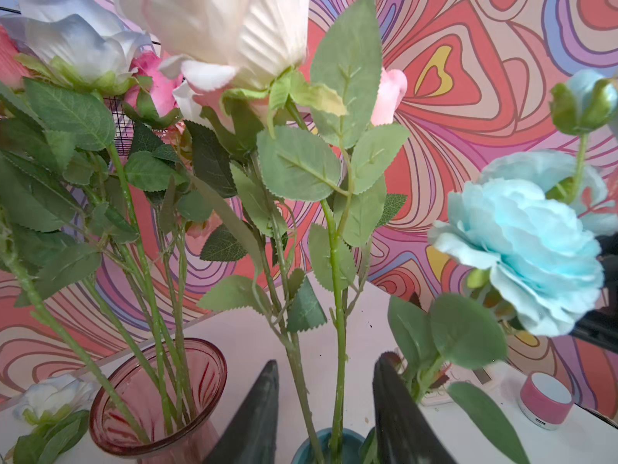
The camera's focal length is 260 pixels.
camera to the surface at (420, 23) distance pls I'd say 58.0 centimetres.
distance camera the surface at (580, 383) Looks like 48.8 centimetres.
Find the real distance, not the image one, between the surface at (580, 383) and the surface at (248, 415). approx 73.8 centimetres
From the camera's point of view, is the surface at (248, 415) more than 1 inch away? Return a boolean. True
